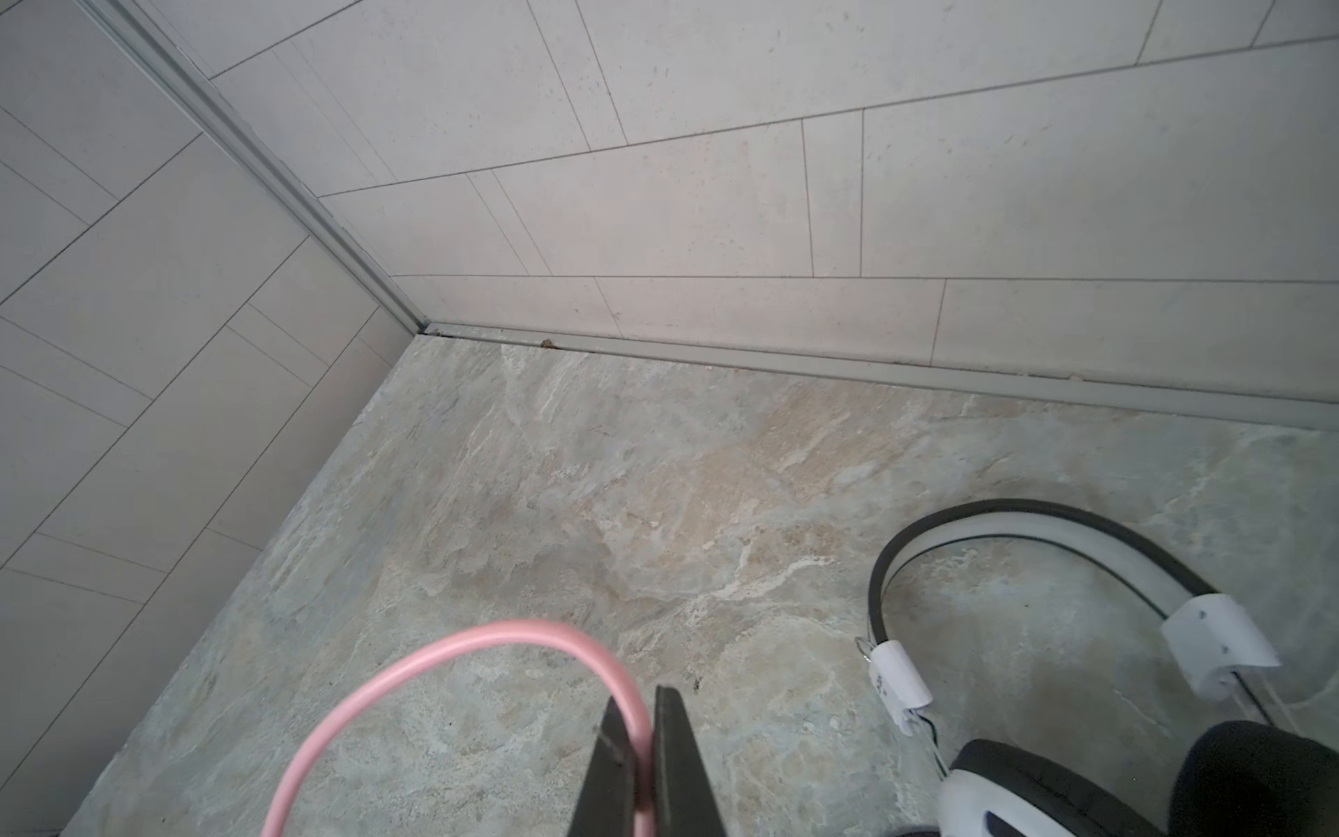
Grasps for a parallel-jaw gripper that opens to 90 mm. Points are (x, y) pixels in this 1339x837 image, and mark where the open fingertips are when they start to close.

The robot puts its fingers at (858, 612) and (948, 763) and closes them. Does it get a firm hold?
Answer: No

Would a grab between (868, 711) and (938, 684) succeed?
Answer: Yes

